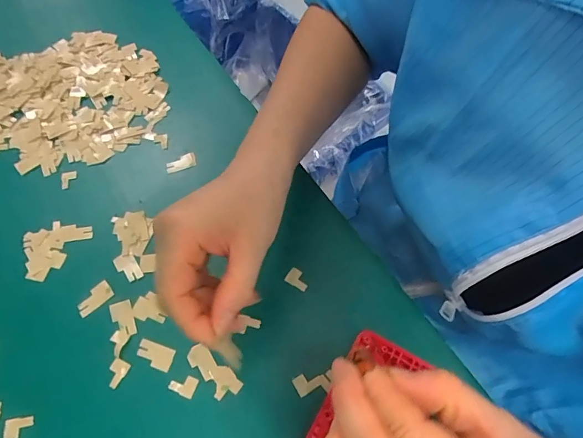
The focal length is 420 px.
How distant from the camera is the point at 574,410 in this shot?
26.3 cm

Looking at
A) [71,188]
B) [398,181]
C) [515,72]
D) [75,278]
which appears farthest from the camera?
[71,188]

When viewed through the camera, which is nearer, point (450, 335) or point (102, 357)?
point (102, 357)

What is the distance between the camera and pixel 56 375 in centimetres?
29.8

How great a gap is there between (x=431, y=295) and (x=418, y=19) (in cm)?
21.8

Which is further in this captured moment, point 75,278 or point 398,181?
point 75,278

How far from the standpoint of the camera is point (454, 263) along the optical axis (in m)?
0.239

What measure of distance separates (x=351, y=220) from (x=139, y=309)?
0.713 ft

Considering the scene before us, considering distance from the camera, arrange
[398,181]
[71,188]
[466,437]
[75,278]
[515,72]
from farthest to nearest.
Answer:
[71,188]
[75,278]
[398,181]
[515,72]
[466,437]

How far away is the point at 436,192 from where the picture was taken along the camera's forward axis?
26.8 cm

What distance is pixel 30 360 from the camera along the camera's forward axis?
304 mm

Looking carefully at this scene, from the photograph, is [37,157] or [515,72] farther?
[37,157]

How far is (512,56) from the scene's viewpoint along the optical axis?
0.716 ft

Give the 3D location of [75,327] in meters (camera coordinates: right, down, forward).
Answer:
(-0.163, 0.082, 0.314)

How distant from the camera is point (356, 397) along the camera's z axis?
0.571 feet

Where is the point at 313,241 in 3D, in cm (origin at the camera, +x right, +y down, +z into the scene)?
(1.8, 1.8, 33.5)

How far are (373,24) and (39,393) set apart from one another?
362 millimetres

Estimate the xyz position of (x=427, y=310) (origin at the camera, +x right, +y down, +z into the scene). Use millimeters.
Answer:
(119, 80, 366)

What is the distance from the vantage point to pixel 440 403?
17.5 cm

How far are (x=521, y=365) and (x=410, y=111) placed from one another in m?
0.198

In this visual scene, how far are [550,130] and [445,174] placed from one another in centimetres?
6.5

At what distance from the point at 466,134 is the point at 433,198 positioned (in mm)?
44

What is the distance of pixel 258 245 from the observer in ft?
0.801
